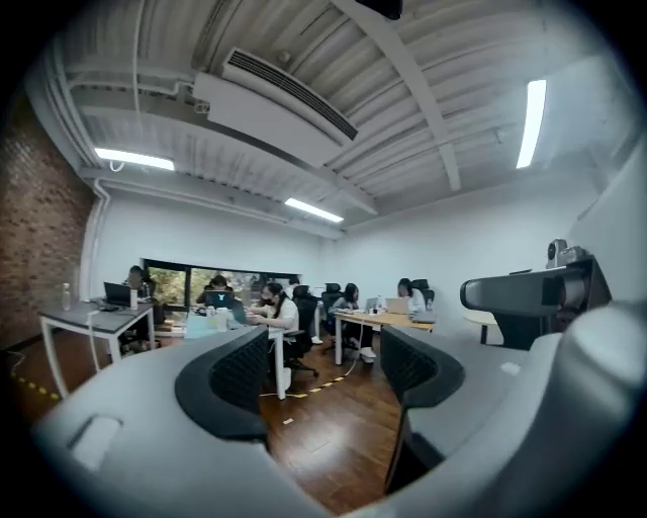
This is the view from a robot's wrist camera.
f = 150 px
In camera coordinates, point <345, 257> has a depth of 3.7m.
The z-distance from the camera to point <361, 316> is 1.7m.
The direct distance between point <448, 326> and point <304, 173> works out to 3.1m.
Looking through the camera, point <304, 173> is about 1.9m away.
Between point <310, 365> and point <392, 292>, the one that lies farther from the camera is point <392, 292>.
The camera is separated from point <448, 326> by 1.8m.
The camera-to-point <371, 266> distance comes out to 3.1m.
